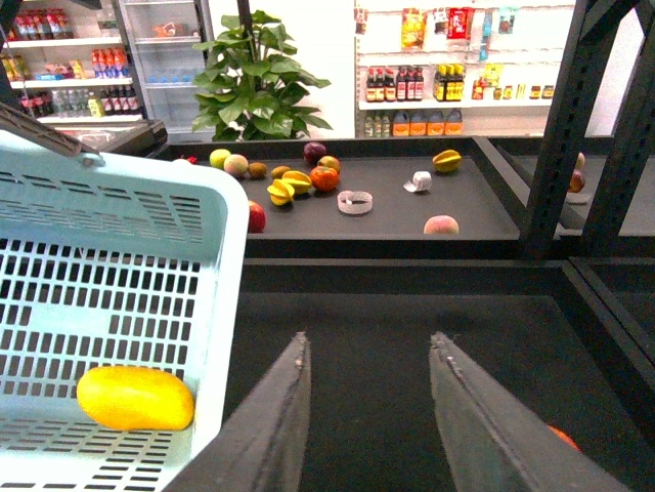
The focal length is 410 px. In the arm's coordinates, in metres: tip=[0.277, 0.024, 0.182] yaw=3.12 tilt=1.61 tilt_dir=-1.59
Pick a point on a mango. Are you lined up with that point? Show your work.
Mango: pixel (136, 398)
Spot straight below the gripper: below the image
Gap right in the image ≈ -0.224 m
Gap up in the image ≈ 0.226 m
Image right, in the arm's axes = (cos(yaw), sin(yaw)) = (cos(3.12), sin(3.12)) = (-1.000, 0.022)
Image up, in the arm's axes = (-sin(yaw), cos(yaw)) = (-0.022, -1.000)
Move = gap right × image right + gap up × image up = -0.224 × (-1.000, 0.022) + 0.226 × (-0.022, -1.000) = (0.219, -0.231) m
Target = tip + move = (0.277, 0.024) + (0.219, -0.231) = (0.496, -0.207) m
Length of the move = √(0.219² + (-0.231)²) = 0.318 m
Lined up (within 0.02 m)? 0.318 ≥ 0.02, so no
